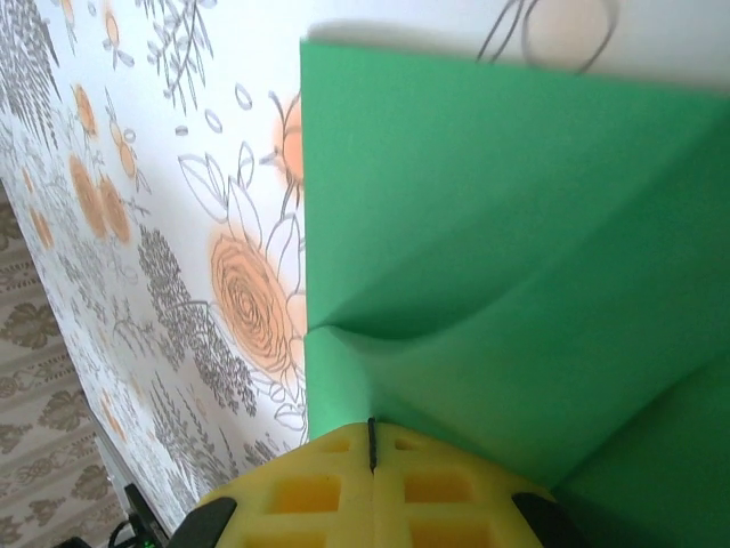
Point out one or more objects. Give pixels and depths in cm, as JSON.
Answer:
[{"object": "green paper", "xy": [513, 228], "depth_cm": 5.5}]

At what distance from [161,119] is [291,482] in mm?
102

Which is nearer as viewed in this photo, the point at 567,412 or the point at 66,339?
the point at 567,412

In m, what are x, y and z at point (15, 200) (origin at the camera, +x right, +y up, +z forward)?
(-0.348, 0.072, 0.434)

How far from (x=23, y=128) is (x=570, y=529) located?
352 mm

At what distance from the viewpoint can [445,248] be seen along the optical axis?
6.3cm

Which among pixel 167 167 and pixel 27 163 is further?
pixel 27 163

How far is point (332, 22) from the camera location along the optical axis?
2.62 inches

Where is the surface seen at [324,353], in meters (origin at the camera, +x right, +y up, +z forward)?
(-0.009, -0.017, 0.096)

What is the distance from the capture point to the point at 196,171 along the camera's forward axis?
0.383ft

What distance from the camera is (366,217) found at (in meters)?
0.072

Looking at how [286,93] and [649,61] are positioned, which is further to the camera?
[286,93]

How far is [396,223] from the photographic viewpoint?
6.8 cm

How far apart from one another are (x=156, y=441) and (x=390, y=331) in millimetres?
280

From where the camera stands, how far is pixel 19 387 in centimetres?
60.3

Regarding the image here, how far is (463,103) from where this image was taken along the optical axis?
0.174 ft

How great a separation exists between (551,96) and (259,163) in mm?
63

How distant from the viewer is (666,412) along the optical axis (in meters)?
0.050
